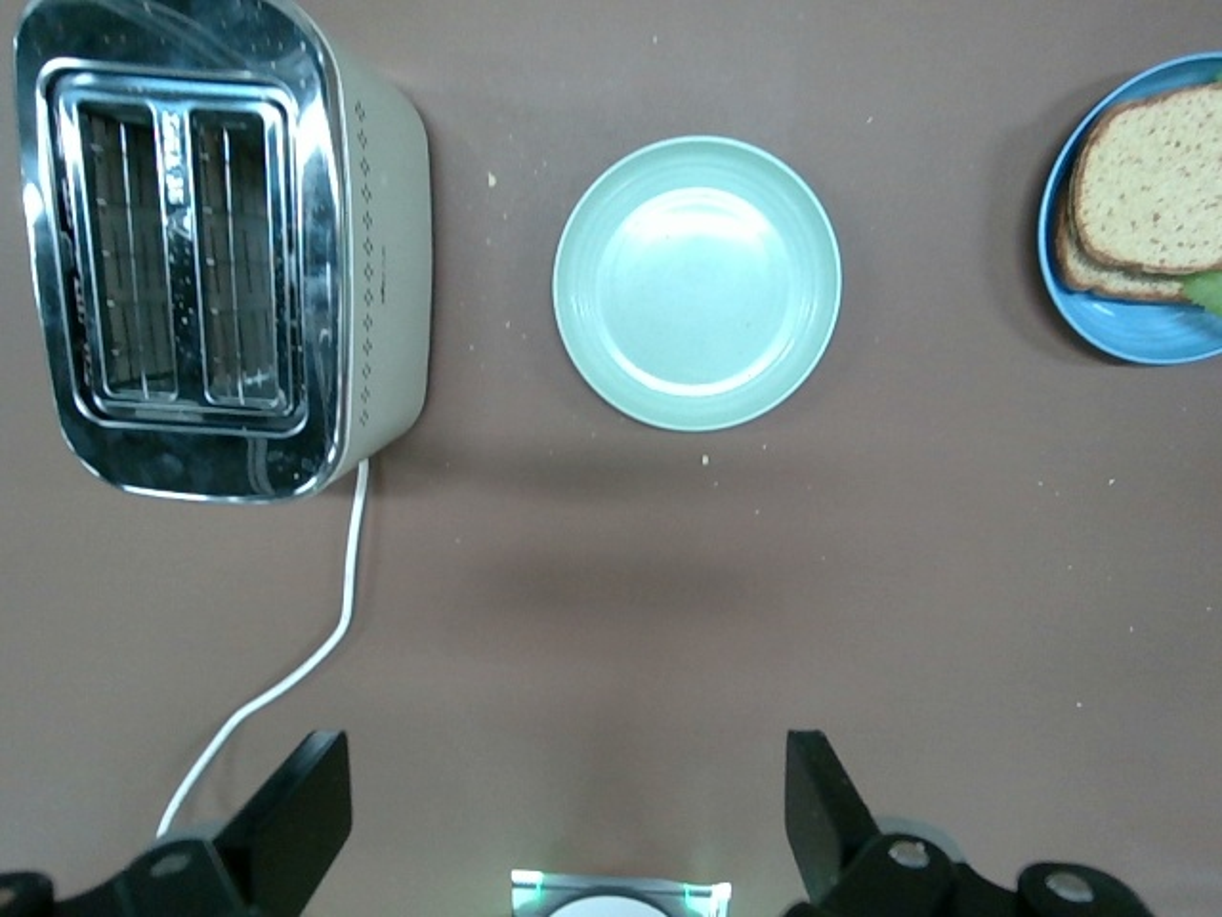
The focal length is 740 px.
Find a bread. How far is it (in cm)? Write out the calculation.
Pixel: (1148, 172)
Edge pixels: (1144, 100), (1144, 272)
Span in pixels = 272 - 100 = 172 px
True span ≈ 10.6 cm
Depth = focal length × true span / span in pixels = 740 × 10.6 / 172 = 45.6 cm
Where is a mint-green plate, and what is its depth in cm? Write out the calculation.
Pixel: (697, 258)
Edge pixels: (697, 138), (697, 430)
Span in pixels = 430 - 138 = 292 px
True span ≈ 19.9 cm
Depth = focal length × true span / span in pixels = 740 × 19.9 / 292 = 50.4 cm
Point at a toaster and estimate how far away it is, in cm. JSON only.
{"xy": [226, 176], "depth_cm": 37.0}
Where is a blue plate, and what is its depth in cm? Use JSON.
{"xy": [1138, 333], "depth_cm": 52.8}
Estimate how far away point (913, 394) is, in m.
0.550
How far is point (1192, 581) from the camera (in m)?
0.581
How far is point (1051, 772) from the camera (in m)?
0.625
